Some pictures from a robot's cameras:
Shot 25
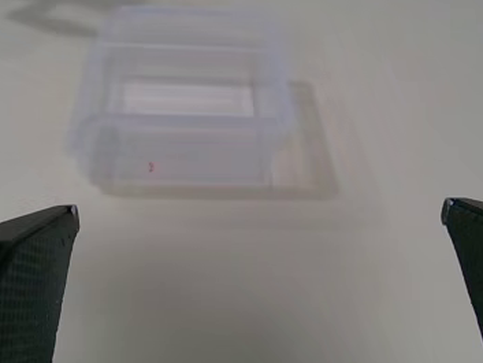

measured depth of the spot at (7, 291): 70 millimeters
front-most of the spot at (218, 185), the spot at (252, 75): the spot at (218, 185)
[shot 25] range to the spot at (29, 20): 358 millimeters
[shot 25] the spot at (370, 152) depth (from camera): 293 millimeters
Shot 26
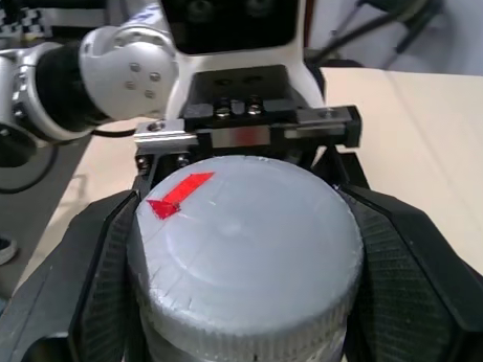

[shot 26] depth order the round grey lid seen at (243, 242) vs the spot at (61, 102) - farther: the spot at (61, 102)
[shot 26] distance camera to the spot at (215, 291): 71 millimeters
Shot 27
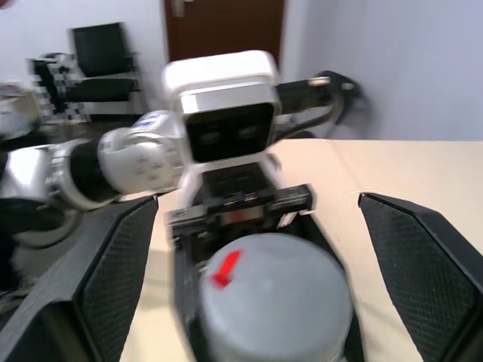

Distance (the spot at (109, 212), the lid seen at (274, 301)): 50 millimeters
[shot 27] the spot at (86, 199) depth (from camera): 253 millimeters
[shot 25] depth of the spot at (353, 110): 319 millimeters
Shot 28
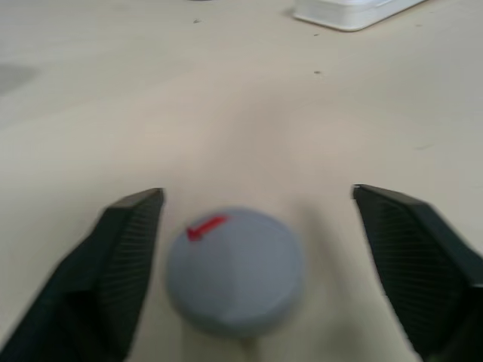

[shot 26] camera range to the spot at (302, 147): 133 millimeters
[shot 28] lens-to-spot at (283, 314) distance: 90 millimeters
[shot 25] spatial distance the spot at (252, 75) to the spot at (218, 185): 97 millimeters
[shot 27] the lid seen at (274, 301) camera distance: 79 millimeters
